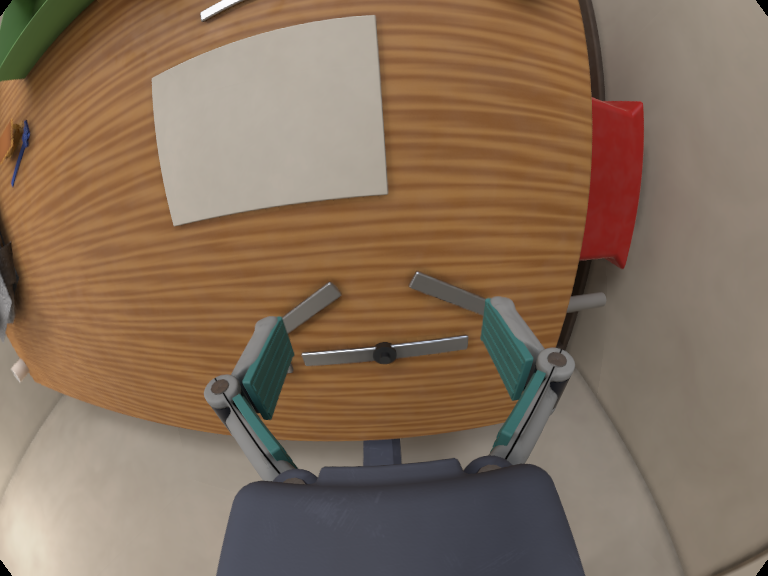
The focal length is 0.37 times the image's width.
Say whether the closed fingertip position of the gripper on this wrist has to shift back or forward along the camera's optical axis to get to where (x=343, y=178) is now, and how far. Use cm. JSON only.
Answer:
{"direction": "forward", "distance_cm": 16.6}

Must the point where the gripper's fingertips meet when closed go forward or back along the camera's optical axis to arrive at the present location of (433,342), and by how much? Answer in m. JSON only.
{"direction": "forward", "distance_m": 0.278}

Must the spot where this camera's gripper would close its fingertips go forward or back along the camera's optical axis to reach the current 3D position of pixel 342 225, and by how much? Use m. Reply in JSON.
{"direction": "forward", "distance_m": 0.197}

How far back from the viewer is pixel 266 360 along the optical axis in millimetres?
106

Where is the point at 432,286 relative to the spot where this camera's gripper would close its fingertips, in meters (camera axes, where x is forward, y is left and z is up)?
(0.232, -0.063, 0.021)

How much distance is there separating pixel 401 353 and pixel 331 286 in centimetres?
15.0

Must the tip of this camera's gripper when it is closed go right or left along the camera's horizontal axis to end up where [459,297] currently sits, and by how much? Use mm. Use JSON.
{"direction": "right", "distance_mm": 102}

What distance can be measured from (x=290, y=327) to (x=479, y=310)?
0.273 m

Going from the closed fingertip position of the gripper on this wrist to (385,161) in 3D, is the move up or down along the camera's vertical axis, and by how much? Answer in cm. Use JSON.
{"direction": "up", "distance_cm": 16.0}

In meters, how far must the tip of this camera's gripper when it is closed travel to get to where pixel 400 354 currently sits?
0.299

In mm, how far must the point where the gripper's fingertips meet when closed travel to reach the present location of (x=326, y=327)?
284

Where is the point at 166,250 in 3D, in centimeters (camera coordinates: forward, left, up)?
(33.3, 32.4, 5.6)

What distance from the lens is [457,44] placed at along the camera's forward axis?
0.749ft

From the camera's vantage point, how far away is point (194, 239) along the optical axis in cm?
32.9

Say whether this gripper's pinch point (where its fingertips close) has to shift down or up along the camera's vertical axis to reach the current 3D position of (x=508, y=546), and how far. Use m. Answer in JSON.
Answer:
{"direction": "down", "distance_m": 0.025}

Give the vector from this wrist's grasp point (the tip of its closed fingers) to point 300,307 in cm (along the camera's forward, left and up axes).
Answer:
(24.2, 11.5, -0.7)

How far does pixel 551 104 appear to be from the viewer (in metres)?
0.257

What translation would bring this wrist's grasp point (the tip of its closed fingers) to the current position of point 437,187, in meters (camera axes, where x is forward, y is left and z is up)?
(0.178, -0.062, 0.137)

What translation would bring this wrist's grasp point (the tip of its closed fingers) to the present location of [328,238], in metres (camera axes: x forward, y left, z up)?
(0.204, 0.069, 0.080)

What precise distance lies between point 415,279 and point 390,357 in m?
0.133
